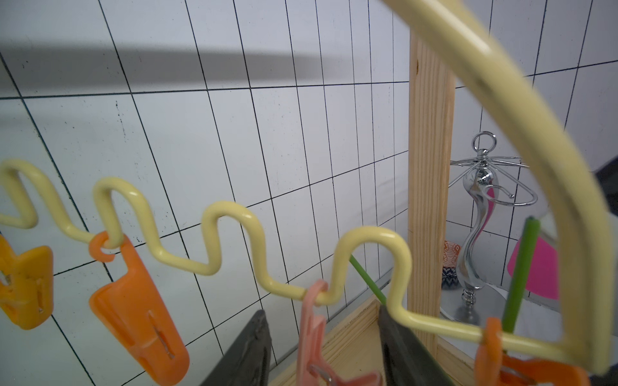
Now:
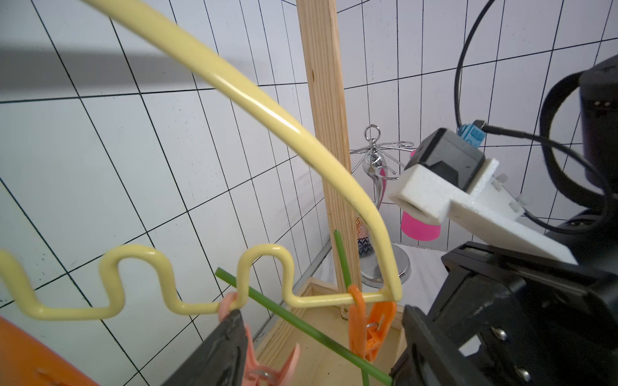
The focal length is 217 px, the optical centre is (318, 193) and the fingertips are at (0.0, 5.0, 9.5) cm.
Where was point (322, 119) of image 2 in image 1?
[420, 120]
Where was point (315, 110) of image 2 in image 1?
[413, 108]
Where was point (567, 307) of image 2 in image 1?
out of view
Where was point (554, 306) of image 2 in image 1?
out of view
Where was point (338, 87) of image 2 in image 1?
[448, 80]
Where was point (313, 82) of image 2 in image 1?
[416, 75]
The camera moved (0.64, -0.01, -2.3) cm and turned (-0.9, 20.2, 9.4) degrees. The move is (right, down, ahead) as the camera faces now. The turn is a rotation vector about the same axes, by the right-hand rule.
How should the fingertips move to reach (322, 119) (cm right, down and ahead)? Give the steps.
Match in image 1: (420, 120)
Lens distortion: small
With the camera's turn undone = (420, 120) rotated by (0.9, -20.2, -9.4) degrees = (325, 114)
Parallax in y = 114 - 119 = -5 px, too small to triangulate
Depth ≈ 30.0 cm
Right of the camera ≈ 0.4 cm
Down from the camera ≈ -9.6 cm
Offset = (right, down, depth) - fingertips = (0.4, -9.6, 30.0) - (0.0, 5.0, 9.5) = (0.4, -14.6, 20.5) cm
Would the fingertips close on that exact spot? no
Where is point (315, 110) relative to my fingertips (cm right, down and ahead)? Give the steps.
Match in image 1: (413, 108)
Lens distortion: small
With the camera's turn undone = (413, 108) rotated by (0.9, -20.2, -9.4) degrees = (318, 103)
Parallax in y = 103 - 110 = -7 px, too small to triangulate
Depth ≈ 29.9 cm
Right of the camera ≈ -0.5 cm
Down from the camera ≈ -10.8 cm
Offset = (right, down, depth) - fingertips = (-0.5, -10.8, 29.9) - (0.0, 5.0, 9.5) = (-0.5, -15.8, 20.4) cm
Would the fingertips close on that exact spot? no
